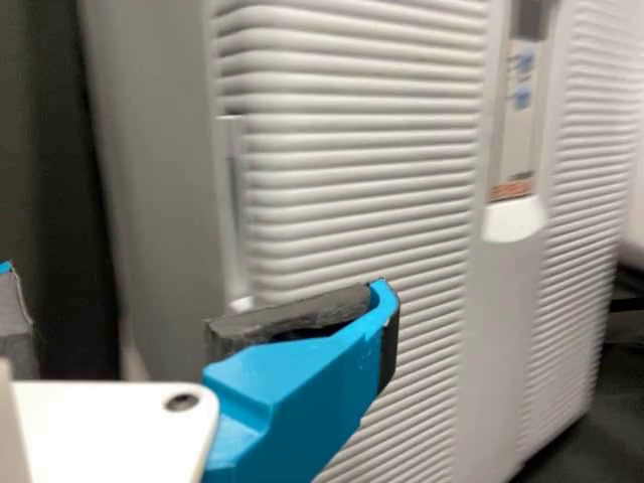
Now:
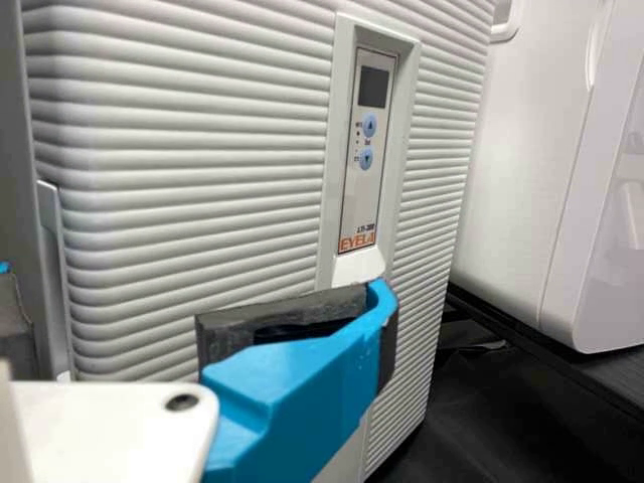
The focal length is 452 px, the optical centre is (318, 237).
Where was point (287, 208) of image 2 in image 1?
[439, 146]
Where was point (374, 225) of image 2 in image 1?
[530, 173]
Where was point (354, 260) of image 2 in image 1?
[508, 211]
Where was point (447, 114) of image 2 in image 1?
[608, 52]
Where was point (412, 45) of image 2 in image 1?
out of view
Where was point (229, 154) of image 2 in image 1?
[384, 85]
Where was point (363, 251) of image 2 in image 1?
[517, 201]
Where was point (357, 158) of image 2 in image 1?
[510, 98]
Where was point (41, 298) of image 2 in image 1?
[219, 230]
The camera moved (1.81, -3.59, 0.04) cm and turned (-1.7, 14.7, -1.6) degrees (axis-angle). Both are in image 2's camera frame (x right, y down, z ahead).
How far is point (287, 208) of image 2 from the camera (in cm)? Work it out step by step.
Match in image 1: (439, 146)
Lens distortion: small
Without the rotation = (439, 146) rotated by (1.7, -14.7, 1.6) degrees = (323, 137)
Parallax in y = 137 - 208 = -71 px
Pixels from centre = 137 - 237 = -100 px
Depth = (focal length × move down - pixels from centre × move ahead) / parallax = (452 × (-3.59) - (-100) × 0.04) / (-71) = (-1622.68 - (-4)) / (-71) = -1618.68 / (-71) = 22.8 cm
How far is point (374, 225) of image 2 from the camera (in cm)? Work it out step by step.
Match in image 1: (530, 173)
Lens distortion: small
Without the rotation = (530, 173) rotated by (1.7, -14.7, 1.6) degrees = (403, 169)
Parallax in y = 169 - 225 = -56 px
Pixels from centre = 169 - 237 = -68 px
Depth = (focal length × move down - pixels from centre × move ahead) / parallax = (452 × (-3.59) - (-68) × 0.04) / (-56) = (-1622.68 - (-2.72)) / (-56) = -1619.96 / (-56) = 28.9 cm
